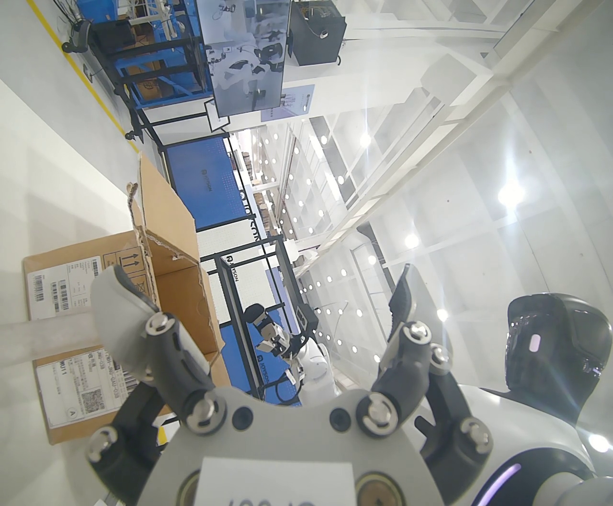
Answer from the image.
In this picture, how far from the camera is point <437, 19> in meters? Digits only.
3.23
Camera-to-point <360, 309> range in meters? Digits only.
6.39
whether point <459, 226> is farther from the viewer than point <287, 221>
nope
Length of the straight line joining point <360, 309> and point <459, 226> in meters? Digits only.
3.13
Answer this for the image: point <170, 275> closer to the camera than point <65, 126>?
yep
What distance is point <462, 260> from the camera at in meters? Digits only.
5.04
Checking: how far is point <170, 275> from point <437, 19> in meters? Digits only.
5.29
